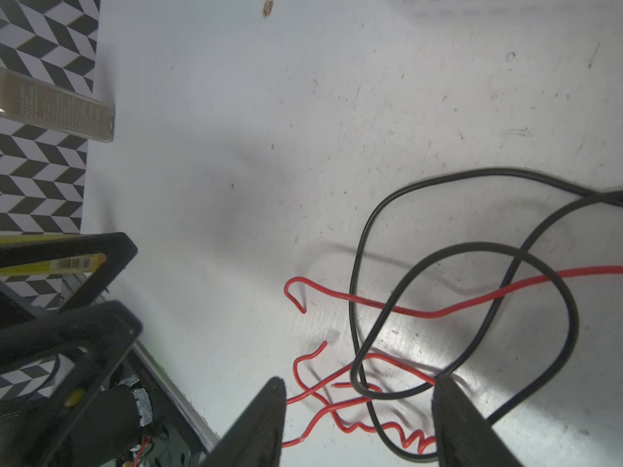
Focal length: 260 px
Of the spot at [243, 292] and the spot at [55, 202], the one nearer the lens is the spot at [243, 292].
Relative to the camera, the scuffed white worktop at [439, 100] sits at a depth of 12 centimetres.
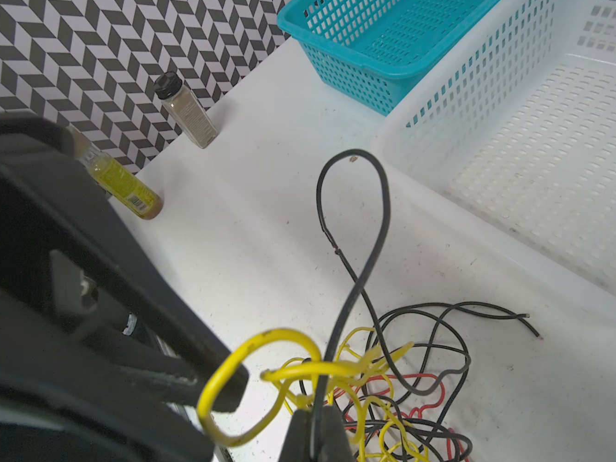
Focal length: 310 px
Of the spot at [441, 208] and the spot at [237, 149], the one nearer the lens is the spot at [441, 208].
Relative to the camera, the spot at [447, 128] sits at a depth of 34 centimetres.
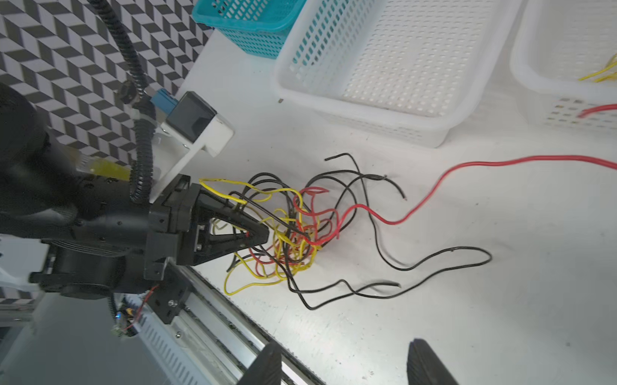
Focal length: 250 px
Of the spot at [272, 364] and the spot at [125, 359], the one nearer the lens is the spot at [272, 364].
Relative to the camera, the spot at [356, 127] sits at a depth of 40 centimetres.
